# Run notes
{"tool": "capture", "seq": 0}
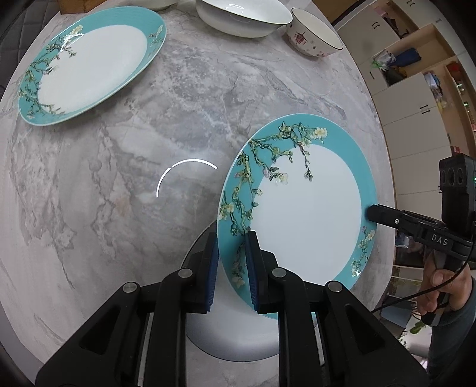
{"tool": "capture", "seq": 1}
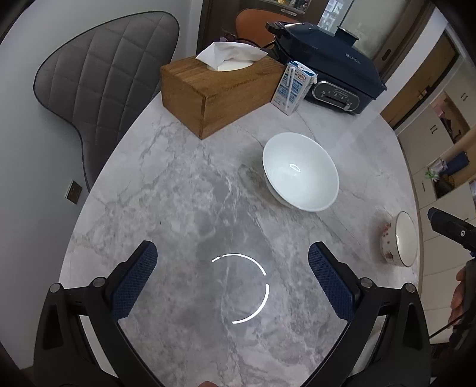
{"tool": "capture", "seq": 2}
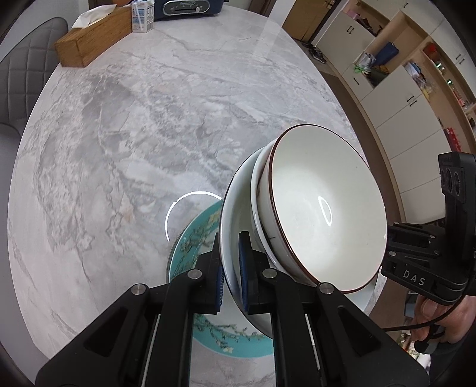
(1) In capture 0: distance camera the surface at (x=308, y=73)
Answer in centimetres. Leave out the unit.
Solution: 22.1
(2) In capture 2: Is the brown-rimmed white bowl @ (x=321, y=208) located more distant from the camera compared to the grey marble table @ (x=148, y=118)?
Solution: no
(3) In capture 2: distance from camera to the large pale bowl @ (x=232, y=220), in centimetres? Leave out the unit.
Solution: 10.6
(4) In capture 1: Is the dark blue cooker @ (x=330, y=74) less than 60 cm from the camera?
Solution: yes
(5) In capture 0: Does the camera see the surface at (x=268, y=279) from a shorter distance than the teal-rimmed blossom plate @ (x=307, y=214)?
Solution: yes
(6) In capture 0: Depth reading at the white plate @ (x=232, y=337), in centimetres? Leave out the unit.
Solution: 14.1
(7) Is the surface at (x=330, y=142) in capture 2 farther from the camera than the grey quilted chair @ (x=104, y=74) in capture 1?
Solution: no
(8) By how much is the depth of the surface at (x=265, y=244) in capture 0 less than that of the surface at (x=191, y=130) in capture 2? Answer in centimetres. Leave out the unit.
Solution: 13.3
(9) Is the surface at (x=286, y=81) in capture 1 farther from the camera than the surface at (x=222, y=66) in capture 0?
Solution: yes
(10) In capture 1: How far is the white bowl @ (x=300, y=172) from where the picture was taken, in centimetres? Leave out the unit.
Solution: 25.4
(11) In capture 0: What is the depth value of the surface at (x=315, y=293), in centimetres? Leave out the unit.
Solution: 6.4
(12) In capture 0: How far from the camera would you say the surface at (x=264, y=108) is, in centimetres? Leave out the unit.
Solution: 18.3
